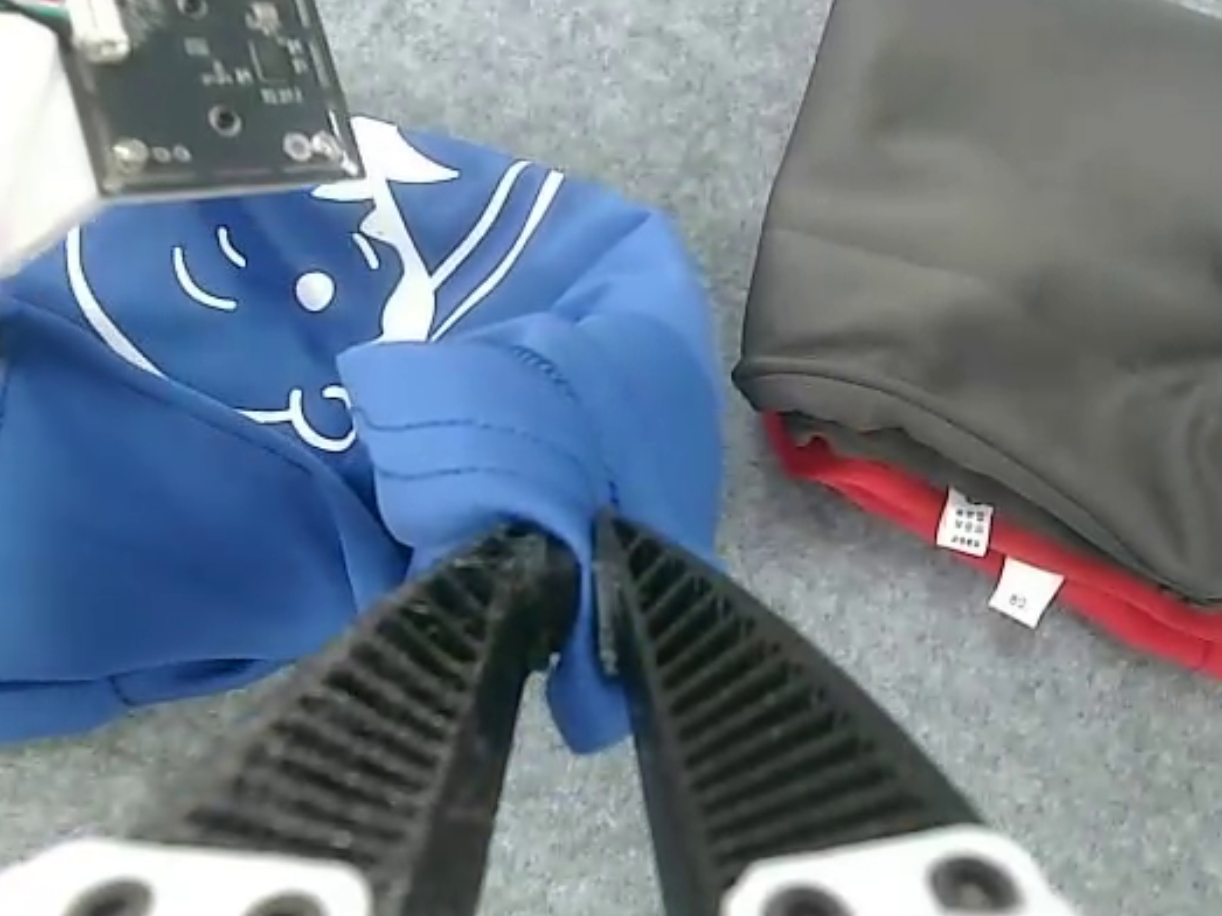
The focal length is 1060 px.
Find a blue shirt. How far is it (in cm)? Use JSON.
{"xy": [141, 501], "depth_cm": 24.4}
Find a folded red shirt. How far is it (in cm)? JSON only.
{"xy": [1127, 597], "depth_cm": 28.0}
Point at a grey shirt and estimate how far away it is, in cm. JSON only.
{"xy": [1075, 290], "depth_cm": 26.1}
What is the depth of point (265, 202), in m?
0.250
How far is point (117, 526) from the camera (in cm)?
24.3
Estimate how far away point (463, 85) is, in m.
0.289
